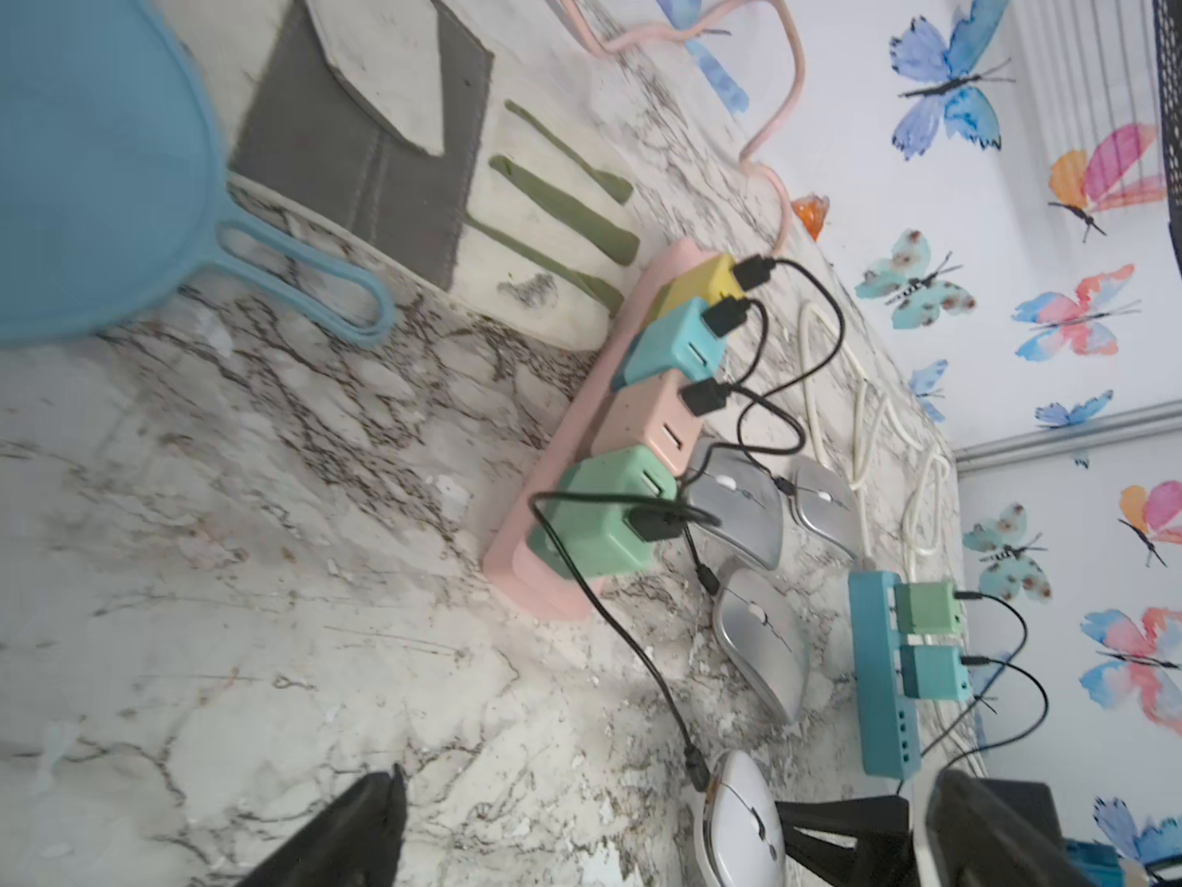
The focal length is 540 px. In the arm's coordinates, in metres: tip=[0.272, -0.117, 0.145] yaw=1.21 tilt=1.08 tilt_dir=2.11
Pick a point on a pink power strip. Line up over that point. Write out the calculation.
Pink power strip: pixel (539, 589)
Where the gripper would land: (355, 733)
Error right in the image ≈ 0.050 m
Error up in the image ≈ 0.046 m
Image right, in the arm's axes = (cos(yaw), sin(yaw)) = (cos(1.21), sin(1.21)) = (0.353, 0.936)
Image up, in the arm's axes = (-sin(yaw), cos(yaw)) = (-0.936, 0.353)
Move = error right × image right + error up × image up = 0.050 × (0.353, 0.936) + 0.046 × (-0.936, 0.353) = (-0.025, 0.063) m
New position = tip + move = (0.272, -0.117) + (-0.025, 0.063) = (0.247, -0.054) m
Distance to move = √((-0.025)² + 0.063²) = 0.068 m
Lined up before the move (within 0.02 m)? 0.068 ≥ 0.02, so no
